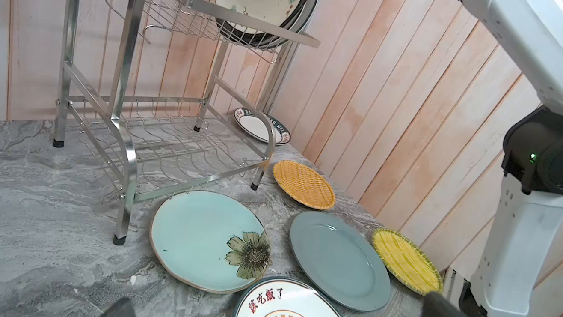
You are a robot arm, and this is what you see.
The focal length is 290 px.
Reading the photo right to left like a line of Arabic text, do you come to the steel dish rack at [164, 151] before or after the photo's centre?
after
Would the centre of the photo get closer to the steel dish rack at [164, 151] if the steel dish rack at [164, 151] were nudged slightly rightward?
yes
